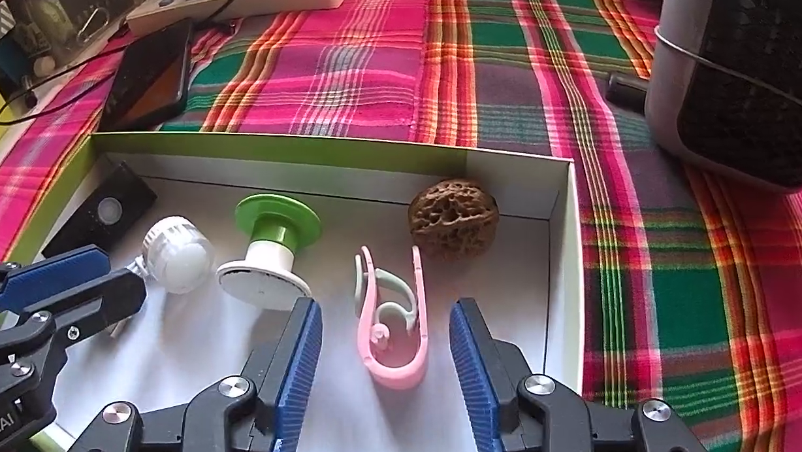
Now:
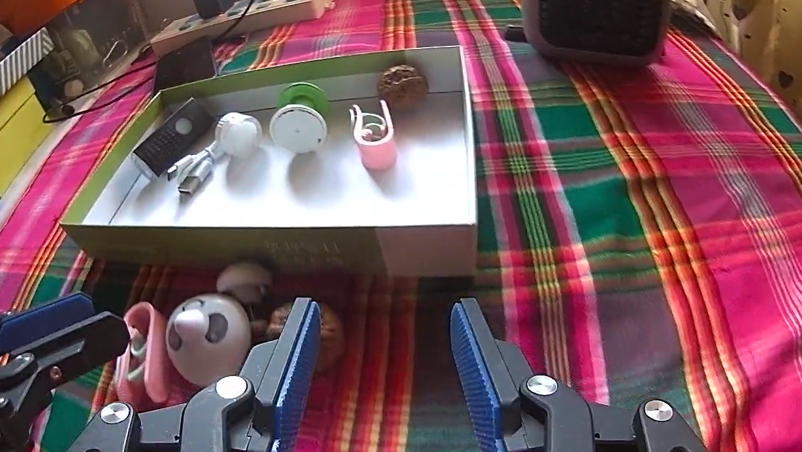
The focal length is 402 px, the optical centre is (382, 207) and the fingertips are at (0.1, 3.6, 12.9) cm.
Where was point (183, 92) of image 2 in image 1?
[121, 142]
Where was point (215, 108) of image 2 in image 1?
[162, 176]
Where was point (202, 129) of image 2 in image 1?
[139, 209]
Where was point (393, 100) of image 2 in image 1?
[435, 251]
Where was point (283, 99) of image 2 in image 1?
[246, 214]
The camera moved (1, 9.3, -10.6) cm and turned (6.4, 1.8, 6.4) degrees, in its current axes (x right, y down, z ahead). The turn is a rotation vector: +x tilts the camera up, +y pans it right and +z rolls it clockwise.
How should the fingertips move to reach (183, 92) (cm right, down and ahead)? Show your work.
In image 1: (121, 142)
Lens distortion: too large to triangulate
Estimated depth ~ 28.5 cm
Right of the camera ~ -15.9 cm
Down from the camera ~ -9.2 cm
Offset = (right, down, depth) - fingertips = (-15.9, -9.2, 28.5) - (0.1, 3.6, 12.9) = (-16.0, -12.8, 15.6) cm
Between the fingers? no
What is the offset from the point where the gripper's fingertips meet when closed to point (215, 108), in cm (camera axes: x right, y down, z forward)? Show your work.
In image 1: (162, 176)
Lens distortion: large, but it mostly cancels out here
With the camera's turn undone = (162, 176) rotated by (-6.4, -1.8, -6.4) degrees = (145, 247)
Disparity in y = 247 - 108 = 139 px
Pixels from centre = 247 - 207 = 40 px
Depth = (focal length * move down - pixels from centre * move ahead) / disparity = (402 * 9.3 - 40 * (-10.6)) / 139 = (3738.6 - (-424)) / 139 = 4162.6 / 139 = 29.9 cm
Right of the camera ~ -13.5 cm
Down from the camera ~ -8.0 cm
Offset = (right, down, depth) - fingertips = (-13.5, -8.0, 29.9) - (0.1, 3.6, 12.9) = (-13.6, -11.6, 17.0) cm
Between the fingers? no
